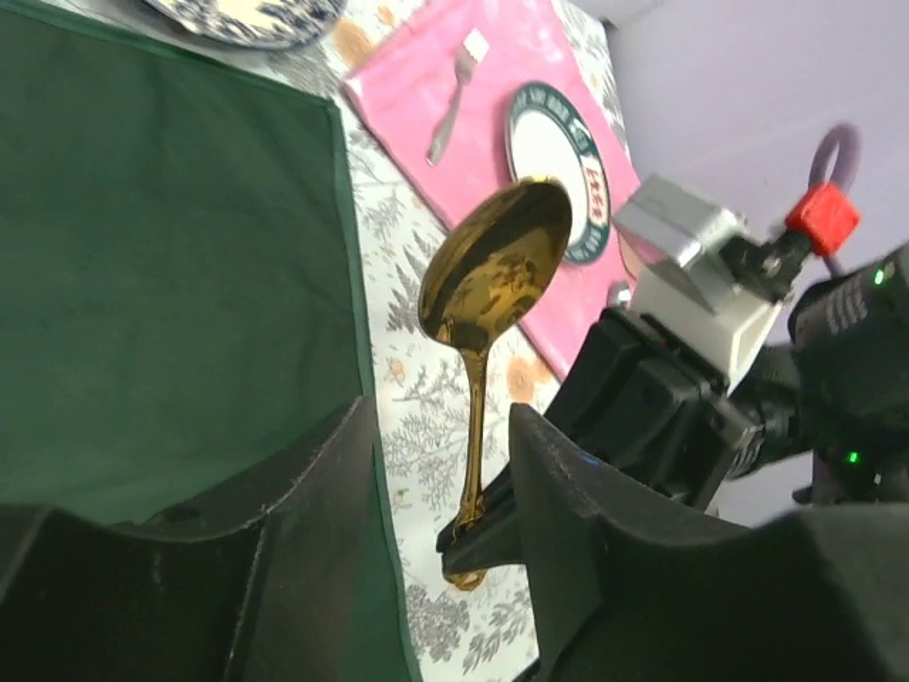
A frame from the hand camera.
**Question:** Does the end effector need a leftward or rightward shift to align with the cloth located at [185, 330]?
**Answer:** left

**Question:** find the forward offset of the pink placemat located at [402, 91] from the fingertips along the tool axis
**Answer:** 36.7 centimetres

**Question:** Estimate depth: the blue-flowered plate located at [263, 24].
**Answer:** 35.4 centimetres

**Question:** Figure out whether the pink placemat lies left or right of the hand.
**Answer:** left

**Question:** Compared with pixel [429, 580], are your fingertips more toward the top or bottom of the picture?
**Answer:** top

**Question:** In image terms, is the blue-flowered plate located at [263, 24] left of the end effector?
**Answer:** yes

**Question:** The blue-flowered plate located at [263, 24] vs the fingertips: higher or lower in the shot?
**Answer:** higher

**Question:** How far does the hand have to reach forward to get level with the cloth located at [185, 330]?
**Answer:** 11.7 centimetres

